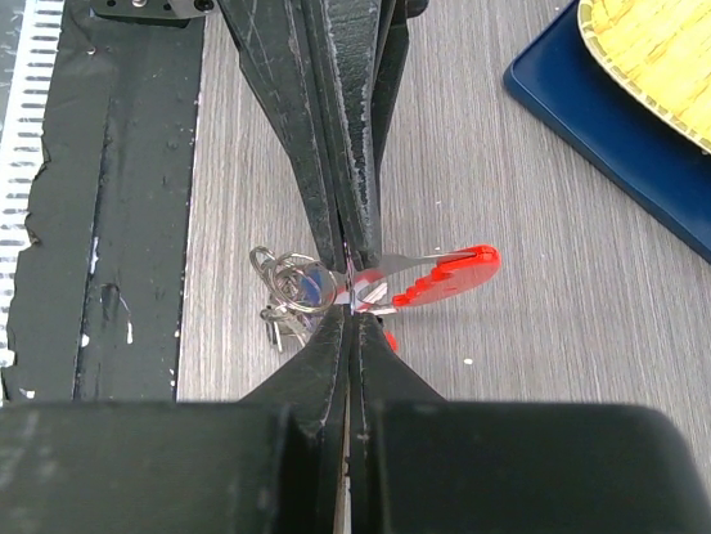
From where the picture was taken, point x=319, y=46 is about 0.104 m away.
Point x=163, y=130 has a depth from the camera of 0.352 m.
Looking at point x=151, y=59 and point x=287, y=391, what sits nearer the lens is point x=287, y=391.
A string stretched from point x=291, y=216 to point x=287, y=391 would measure 0.270 m.
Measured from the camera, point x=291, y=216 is 0.348 m away.
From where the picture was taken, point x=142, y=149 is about 0.347 m away.
